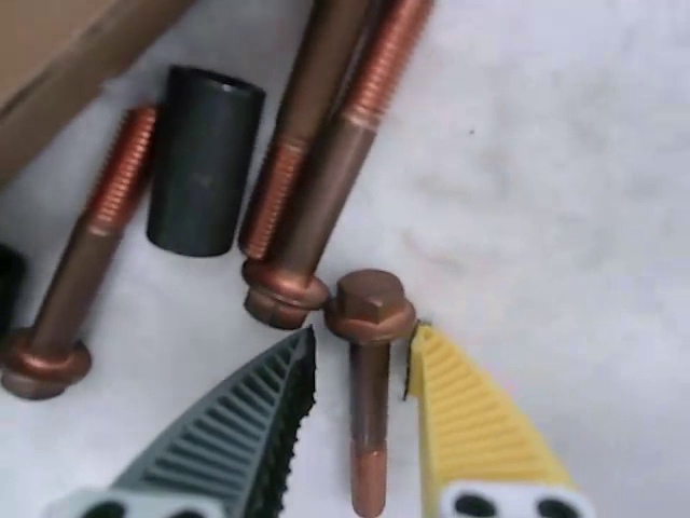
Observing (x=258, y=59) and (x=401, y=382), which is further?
(x=401, y=382)

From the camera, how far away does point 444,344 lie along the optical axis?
4.47 inches

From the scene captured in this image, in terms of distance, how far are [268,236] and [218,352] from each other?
0.133 ft

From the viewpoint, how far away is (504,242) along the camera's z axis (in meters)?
0.12

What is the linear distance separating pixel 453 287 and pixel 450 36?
0.06 m

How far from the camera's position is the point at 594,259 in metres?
0.12

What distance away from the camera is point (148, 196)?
0.12 metres

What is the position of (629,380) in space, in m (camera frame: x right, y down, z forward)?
(0.076, 0.032, 0.132)

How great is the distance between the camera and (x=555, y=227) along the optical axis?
0.385 feet

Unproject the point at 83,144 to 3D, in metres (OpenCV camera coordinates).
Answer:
(-0.060, -0.027, 0.112)

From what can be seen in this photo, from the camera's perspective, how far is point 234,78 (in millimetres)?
103

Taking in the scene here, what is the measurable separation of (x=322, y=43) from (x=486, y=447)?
0.08 metres

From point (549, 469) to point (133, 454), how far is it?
11.8 cm

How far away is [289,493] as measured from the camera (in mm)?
149

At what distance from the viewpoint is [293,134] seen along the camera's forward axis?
103 mm

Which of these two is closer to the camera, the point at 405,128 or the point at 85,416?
the point at 405,128

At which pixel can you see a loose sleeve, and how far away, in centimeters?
[205,162], 9.8 centimeters
